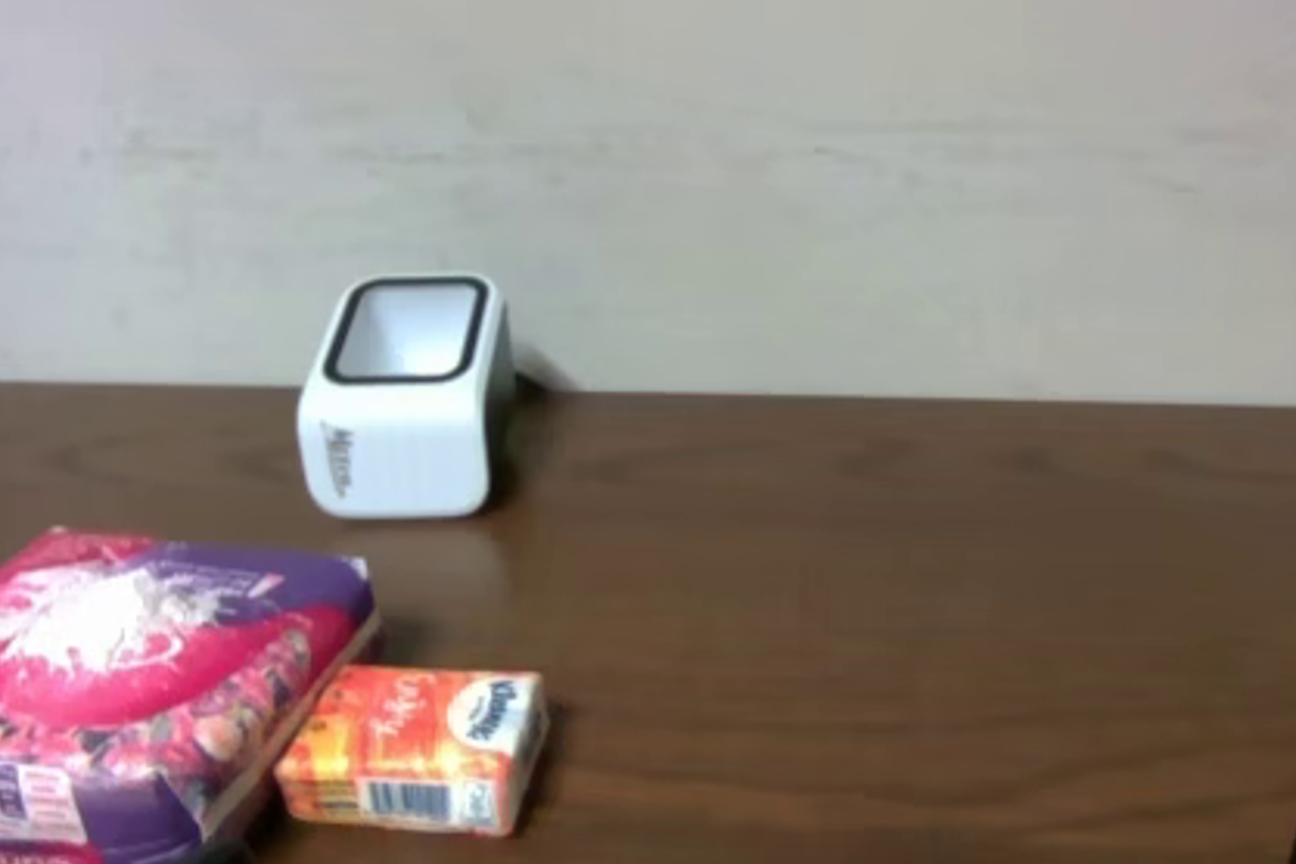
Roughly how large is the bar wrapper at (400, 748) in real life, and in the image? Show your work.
Actual span ≈ 7.4 cm
Edges: (294, 744), (536, 755)
Apparent span = sqrt((536 - 294)^2 + (755 - 744)^2) = 242 px
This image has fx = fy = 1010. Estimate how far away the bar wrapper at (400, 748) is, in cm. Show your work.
Depth = focal length * actual span / apparent span = 1010 * 7.4 / 242 = 30.9 cm
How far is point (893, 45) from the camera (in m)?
0.502
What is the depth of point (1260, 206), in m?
0.524
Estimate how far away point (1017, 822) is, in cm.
31.7
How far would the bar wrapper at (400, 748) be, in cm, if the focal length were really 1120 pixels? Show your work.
Depth = focal length * actual span / apparent span = 1120 * 7.4 / 242 = 34.2 cm
